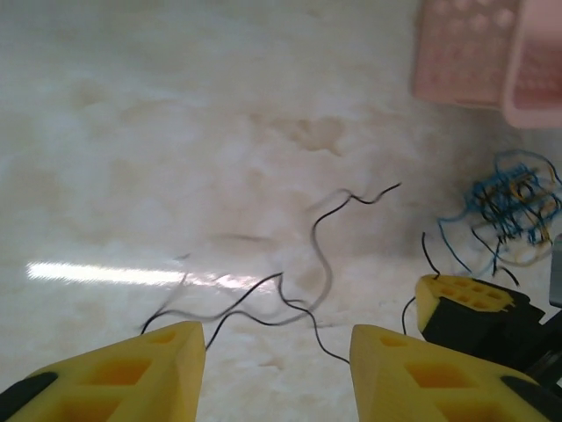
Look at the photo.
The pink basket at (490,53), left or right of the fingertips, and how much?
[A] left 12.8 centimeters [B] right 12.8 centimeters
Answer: B
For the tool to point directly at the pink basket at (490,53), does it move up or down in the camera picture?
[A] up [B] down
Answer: A
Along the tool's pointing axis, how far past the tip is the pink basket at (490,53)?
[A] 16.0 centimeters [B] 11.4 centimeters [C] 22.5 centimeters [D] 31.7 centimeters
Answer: A
